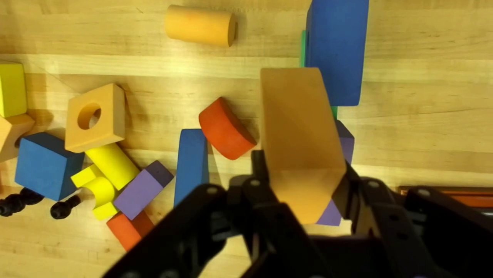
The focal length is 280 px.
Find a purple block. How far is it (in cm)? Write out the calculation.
Position in the image: (144, 187)
Edges: (121, 211), (164, 167)
Size in the image = sqrt((164 - 121)^2 + (211 - 167)^2) = 62 px
True size: about 8.5 cm
Distance from the camera = focal length * true size / size in the image = 280 * 8.5 / 62 = 38.4 cm
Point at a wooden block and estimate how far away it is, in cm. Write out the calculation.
Position in the image: (105, 99)
Edges: (94, 89), (95, 147)
Size in the image = sqrt((95 - 94)^2 + (147 - 89)^2) = 58 px
True size: about 7.7 cm
Distance from the camera = focal length * true size / size in the image = 280 * 7.7 / 58 = 37.2 cm
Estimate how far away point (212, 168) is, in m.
0.398
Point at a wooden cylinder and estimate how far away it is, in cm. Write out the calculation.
Position in the image: (194, 24)
Edges: (164, 21), (235, 30)
Size in the image = sqrt((235 - 164)^2 + (30 - 21)^2) = 72 px
True size: about 8.0 cm
Distance from the camera = focal length * true size / size in the image = 280 * 8.0 / 72 = 31.1 cm
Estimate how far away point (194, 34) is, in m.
0.321
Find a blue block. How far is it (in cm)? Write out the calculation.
Position in the image: (48, 164)
Edges: (37, 192), (59, 138)
Size in the image = sqrt((59 - 37)^2 + (192 - 138)^2) = 58 px
True size: about 8.3 cm
Distance from the camera = focal length * true size / size in the image = 280 * 8.3 / 58 = 40.1 cm
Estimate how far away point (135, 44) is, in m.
0.371
